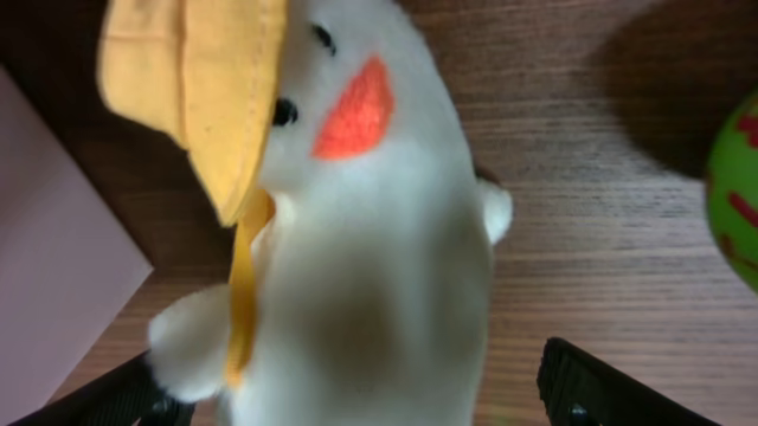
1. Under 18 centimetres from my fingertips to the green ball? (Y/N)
Y
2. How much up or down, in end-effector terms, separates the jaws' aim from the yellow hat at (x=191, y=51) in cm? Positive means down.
-6.9
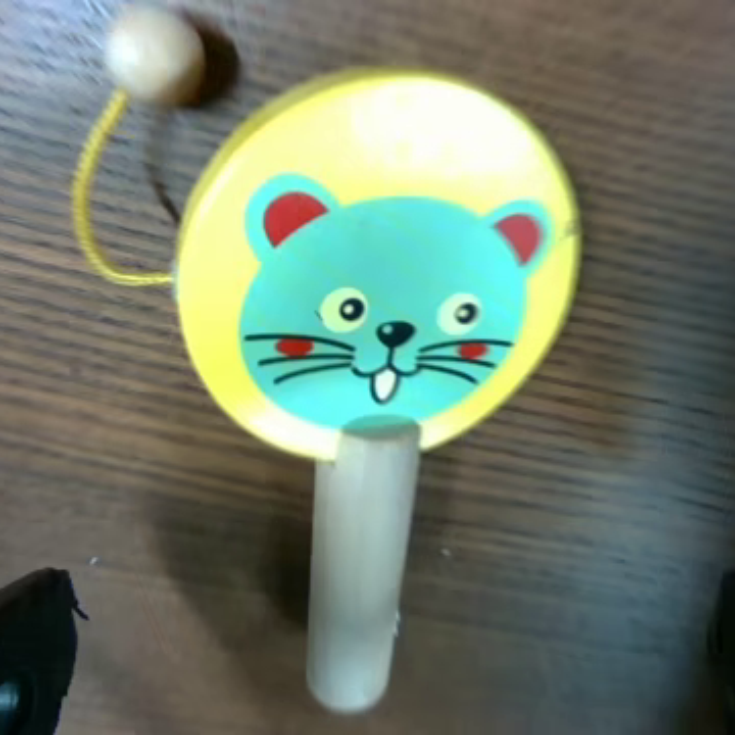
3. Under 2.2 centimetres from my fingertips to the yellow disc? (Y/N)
N
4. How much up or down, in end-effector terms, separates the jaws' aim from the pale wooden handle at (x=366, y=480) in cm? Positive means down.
-1.8
